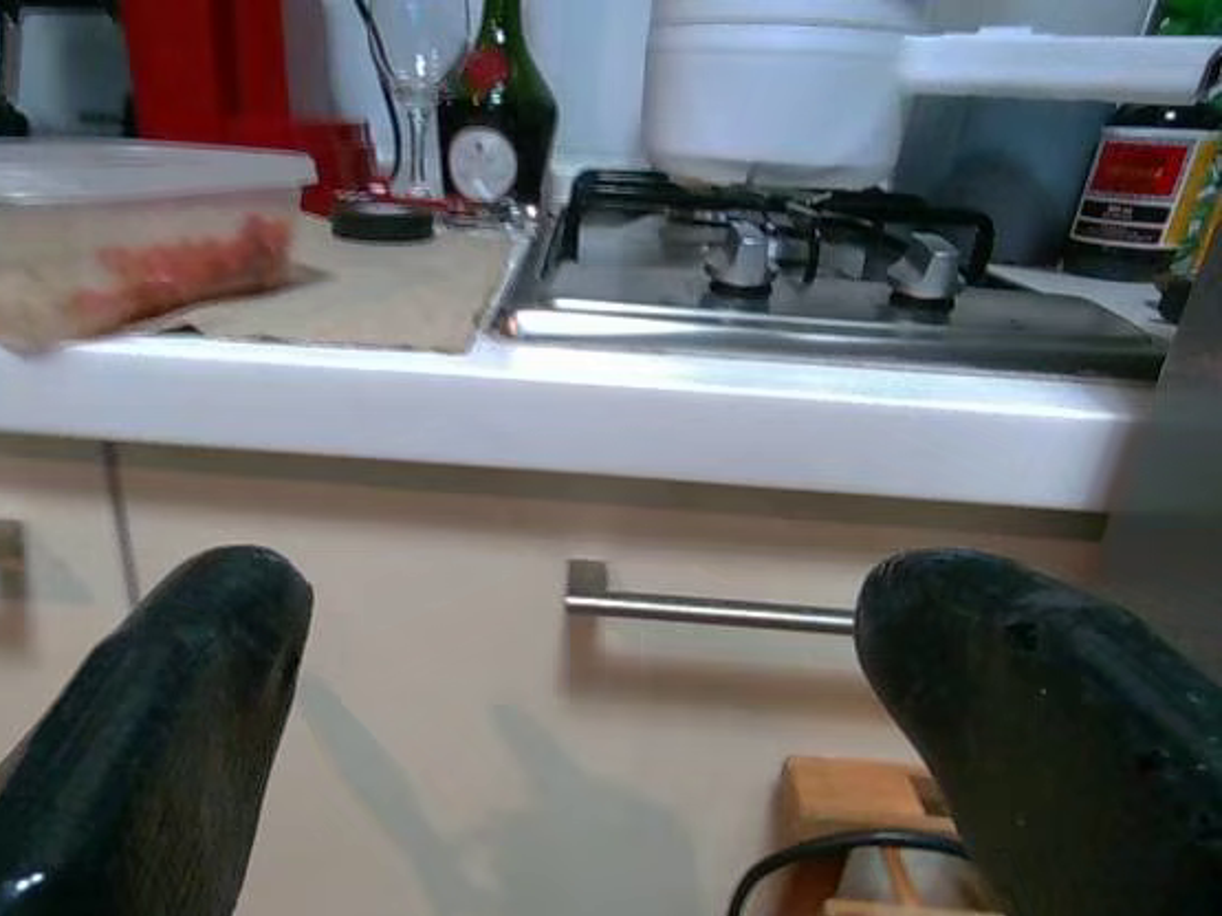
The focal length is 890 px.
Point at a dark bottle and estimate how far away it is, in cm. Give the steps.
Location: (496, 100)
Endpoints: (441, 102), (553, 102)
Apparent span = 553 − 441 = 112 px
True span ≈ 9.2 cm
Depth = focal length × true span / apparent span = 890 × 9.2 / 112 = 73.1 cm
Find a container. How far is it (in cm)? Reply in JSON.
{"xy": [20, 243], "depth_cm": 33.2}
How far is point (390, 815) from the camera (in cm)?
43.4
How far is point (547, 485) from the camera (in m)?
0.352
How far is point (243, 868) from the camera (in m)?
0.084
